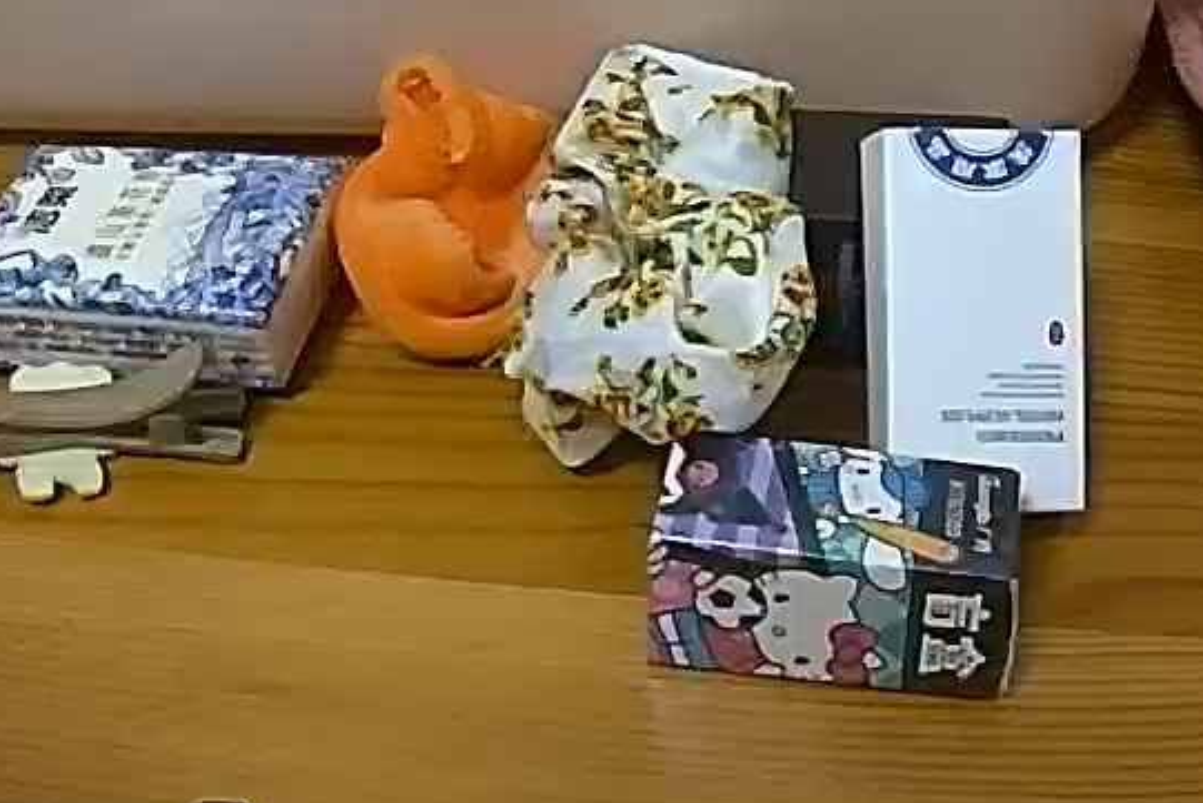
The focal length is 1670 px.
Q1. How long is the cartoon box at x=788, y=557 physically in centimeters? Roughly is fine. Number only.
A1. 5

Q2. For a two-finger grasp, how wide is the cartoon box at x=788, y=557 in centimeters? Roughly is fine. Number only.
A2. 3

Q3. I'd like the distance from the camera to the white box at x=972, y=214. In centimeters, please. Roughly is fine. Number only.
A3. 25

